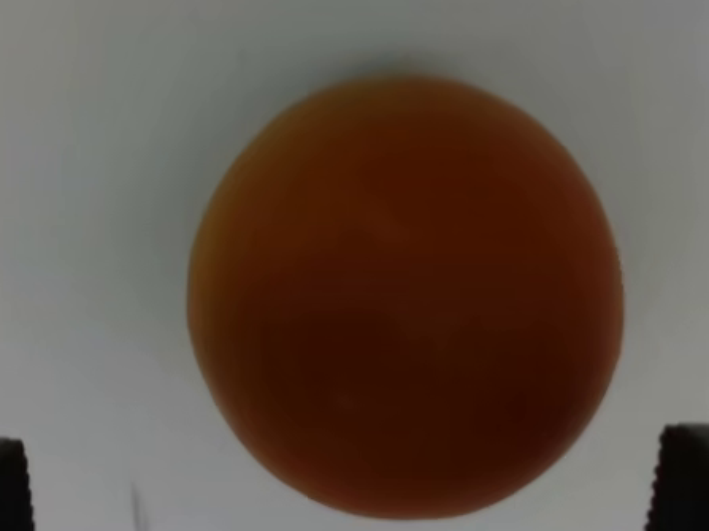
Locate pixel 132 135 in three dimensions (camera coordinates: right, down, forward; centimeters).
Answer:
(-3.6, -2.1, 15.5)

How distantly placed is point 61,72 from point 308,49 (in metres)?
0.040

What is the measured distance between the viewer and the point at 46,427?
162 mm

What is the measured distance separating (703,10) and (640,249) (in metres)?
0.039

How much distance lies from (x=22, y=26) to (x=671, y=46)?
0.338 feet

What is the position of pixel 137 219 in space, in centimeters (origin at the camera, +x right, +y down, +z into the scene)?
(-3.6, -0.8, 15.7)

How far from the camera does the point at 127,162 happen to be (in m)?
0.155

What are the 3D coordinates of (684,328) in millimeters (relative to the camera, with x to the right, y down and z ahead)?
(54, 10, 162)

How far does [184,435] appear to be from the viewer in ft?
0.533

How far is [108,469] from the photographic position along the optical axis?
16.3 cm

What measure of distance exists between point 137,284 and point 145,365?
0.014 metres

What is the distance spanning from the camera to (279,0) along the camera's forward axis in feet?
0.498

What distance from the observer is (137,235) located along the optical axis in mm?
157

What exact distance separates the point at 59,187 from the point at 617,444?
0.333 ft

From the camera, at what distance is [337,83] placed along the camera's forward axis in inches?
6.05

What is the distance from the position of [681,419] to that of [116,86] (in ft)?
0.352

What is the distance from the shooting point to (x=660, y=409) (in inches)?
6.47

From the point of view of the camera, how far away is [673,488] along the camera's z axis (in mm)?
113
